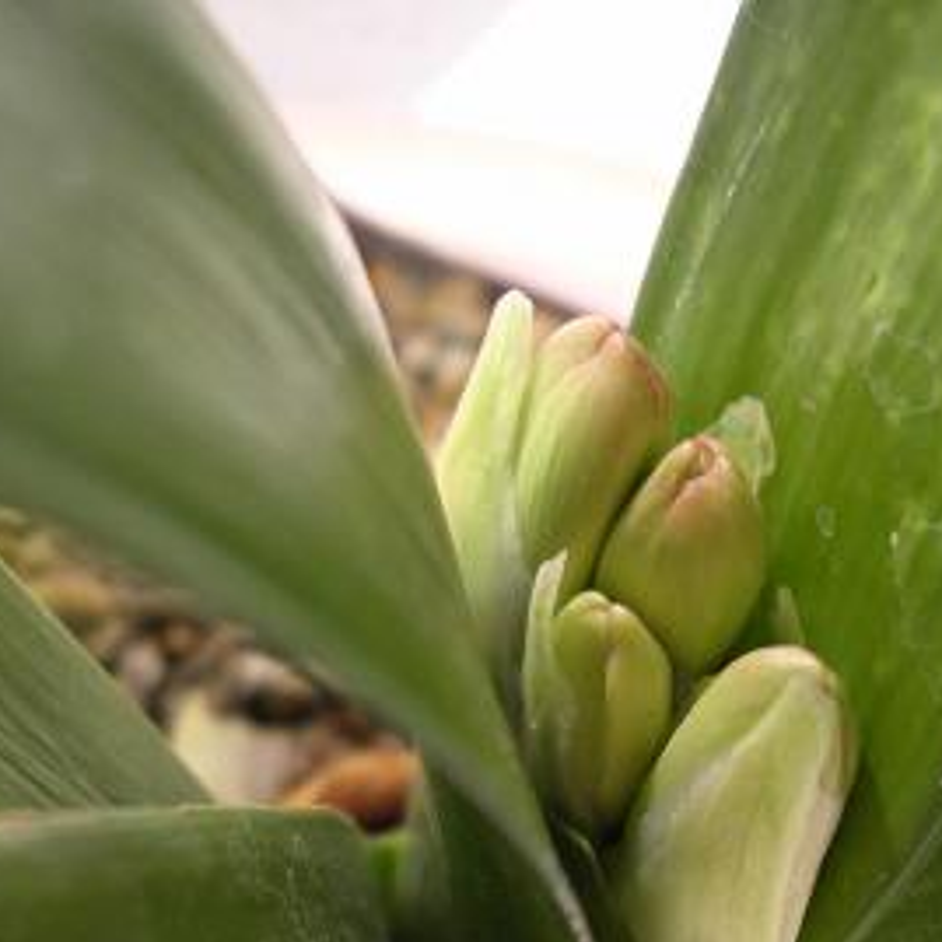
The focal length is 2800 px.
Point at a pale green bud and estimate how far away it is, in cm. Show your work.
Location: (492, 488)
Endpoints: (506, 705), (509, 292)
Span in the image = √((509 − 506)² + (705 − 292)²) = 413 px
True span ≈ 2.9 cm
Depth = focal length × true span ÷ span in the image = 2800 × 2.9 ÷ 413 = 19.7 cm
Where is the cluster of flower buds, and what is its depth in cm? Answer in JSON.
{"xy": [642, 660], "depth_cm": 18.7}
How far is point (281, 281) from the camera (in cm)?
15.3
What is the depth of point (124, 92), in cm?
14.7
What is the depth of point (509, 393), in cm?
20.0
